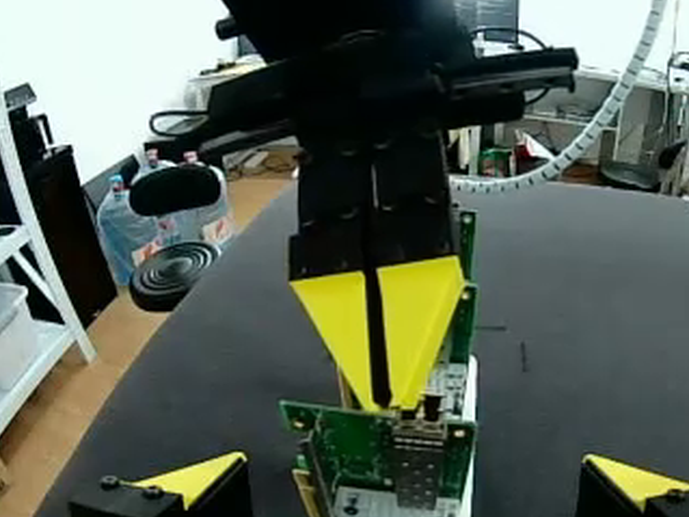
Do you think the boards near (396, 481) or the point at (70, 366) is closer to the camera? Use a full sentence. Looking at the boards near (396, 481) and the point at (70, 366), the camera sits closer to the boards near (396, 481).
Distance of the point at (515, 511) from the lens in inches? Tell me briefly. The point at (515, 511) sits 9 in from the camera.
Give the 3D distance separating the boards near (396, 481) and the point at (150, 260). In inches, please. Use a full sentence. From the boards near (396, 481) to the point at (150, 260) it is 55 in.
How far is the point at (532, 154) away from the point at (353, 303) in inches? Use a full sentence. Measured point to point, the point at (532, 154) and the point at (353, 303) are 94 in apart.
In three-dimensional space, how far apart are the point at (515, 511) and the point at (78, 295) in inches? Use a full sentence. distance from the point at (515, 511) to the point at (78, 295) is roughly 75 in
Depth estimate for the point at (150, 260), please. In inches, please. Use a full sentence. From where the picture was taken, the point at (150, 260) is about 54 in away.
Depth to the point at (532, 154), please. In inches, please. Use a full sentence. In this image, the depth of the point at (532, 154) is roughly 87 in.
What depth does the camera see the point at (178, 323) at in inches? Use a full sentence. The point at (178, 323) lies at roughly 17 in from the camera.
